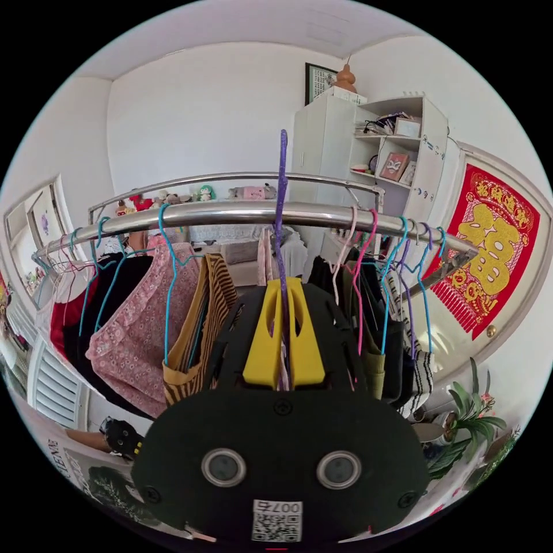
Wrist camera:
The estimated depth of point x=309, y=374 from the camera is 5.9 centimeters.
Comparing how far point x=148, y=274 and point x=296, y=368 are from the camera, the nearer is point x=296, y=368.
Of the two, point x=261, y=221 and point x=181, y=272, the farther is point x=181, y=272.
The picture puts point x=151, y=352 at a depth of 30.6 centimeters.
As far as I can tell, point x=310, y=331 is 7.6 centimeters from the camera.
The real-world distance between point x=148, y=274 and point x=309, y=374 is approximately 39.1 centimeters.
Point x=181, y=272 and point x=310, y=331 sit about 47.9 centimeters from each other.
